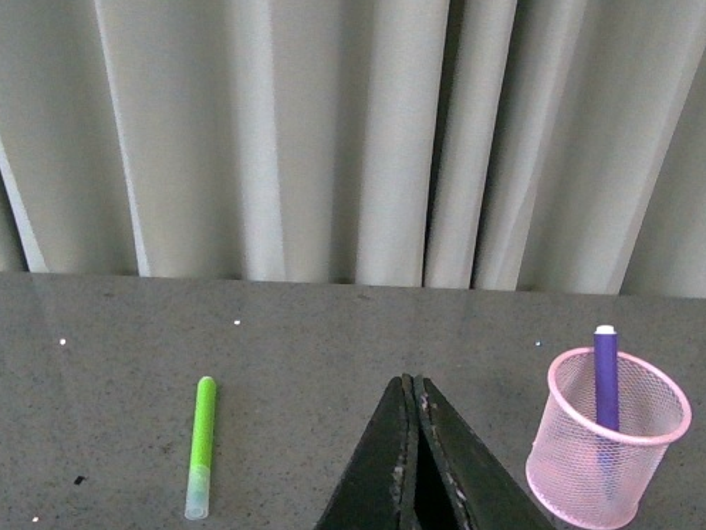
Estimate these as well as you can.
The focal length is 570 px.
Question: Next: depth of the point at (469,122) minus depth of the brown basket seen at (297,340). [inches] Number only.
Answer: no brown basket in this image

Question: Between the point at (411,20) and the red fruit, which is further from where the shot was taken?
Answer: not in the image

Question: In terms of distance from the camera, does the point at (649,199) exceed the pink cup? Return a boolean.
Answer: true

